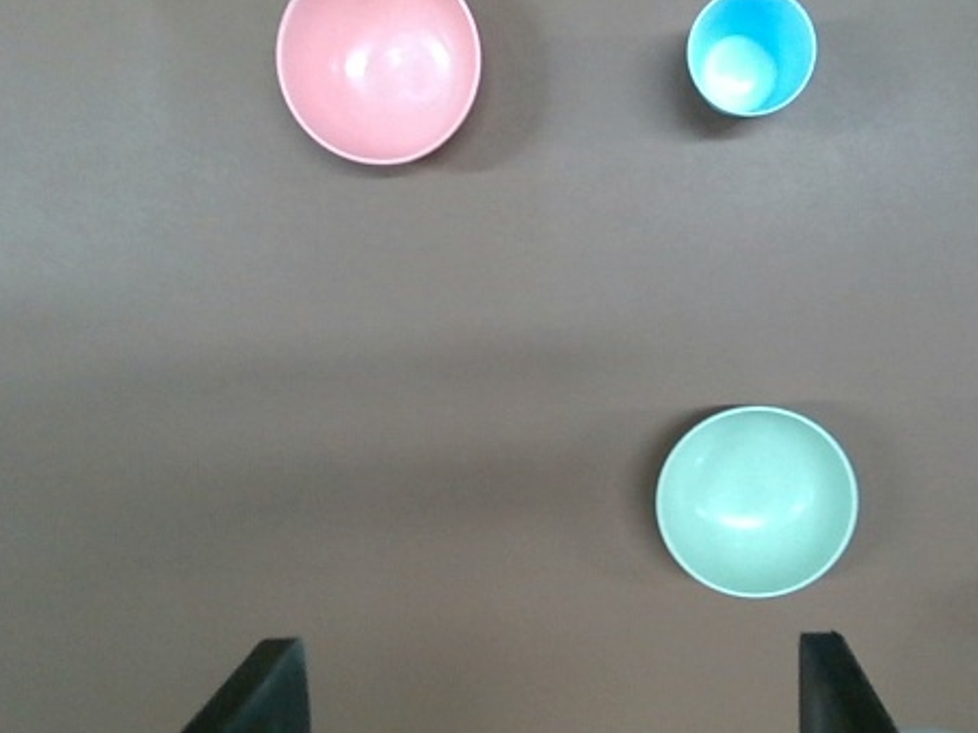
In reality, the mint-green bowl at <758, 498> is 0.140 metres wide.
The mint-green bowl at <758, 498> appears at a camera distance of 0.612 metres.
Judging by eye, the pink bowl at <377, 55> is 0.577 metres from the camera.
